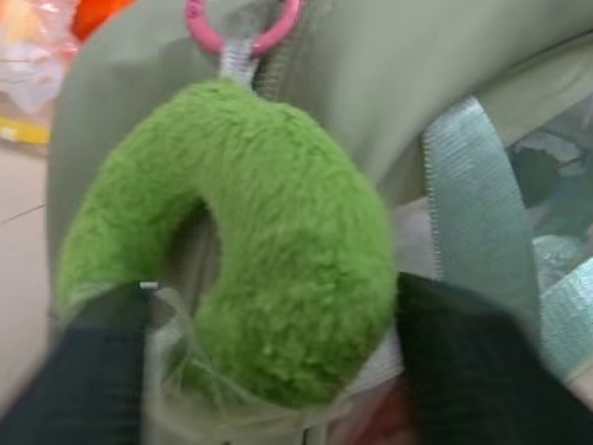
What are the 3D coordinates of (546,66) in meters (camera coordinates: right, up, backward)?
(0.059, 0.037, -0.170)

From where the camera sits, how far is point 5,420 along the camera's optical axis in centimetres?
7.0

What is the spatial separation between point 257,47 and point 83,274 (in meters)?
0.054

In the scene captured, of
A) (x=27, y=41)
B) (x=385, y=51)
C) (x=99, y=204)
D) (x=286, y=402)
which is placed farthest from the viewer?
(x=27, y=41)

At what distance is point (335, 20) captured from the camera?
135 millimetres

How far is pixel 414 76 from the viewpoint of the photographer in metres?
0.137

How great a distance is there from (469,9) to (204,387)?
103mm

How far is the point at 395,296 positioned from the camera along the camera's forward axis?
0.095 m

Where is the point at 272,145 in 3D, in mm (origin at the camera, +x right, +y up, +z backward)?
(-4, 11, -98)

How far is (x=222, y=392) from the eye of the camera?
9.5 cm

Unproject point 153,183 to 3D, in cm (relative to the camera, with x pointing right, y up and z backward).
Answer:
(-2.3, 0.6, -10.8)

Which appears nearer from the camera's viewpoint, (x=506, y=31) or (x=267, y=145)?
(x=267, y=145)

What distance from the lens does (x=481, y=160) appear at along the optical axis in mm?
149

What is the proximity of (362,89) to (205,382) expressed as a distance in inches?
2.50

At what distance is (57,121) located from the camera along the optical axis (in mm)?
168

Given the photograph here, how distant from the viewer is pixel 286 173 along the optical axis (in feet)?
0.310

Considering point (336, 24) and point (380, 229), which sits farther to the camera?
point (336, 24)

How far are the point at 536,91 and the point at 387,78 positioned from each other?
0.165ft

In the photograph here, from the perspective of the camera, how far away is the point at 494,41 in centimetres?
15.3

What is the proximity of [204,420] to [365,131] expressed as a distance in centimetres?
5.9

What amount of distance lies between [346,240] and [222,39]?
6.3cm

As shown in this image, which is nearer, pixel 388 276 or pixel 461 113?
pixel 388 276

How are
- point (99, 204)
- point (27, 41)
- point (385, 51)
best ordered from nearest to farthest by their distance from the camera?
point (99, 204) < point (385, 51) < point (27, 41)
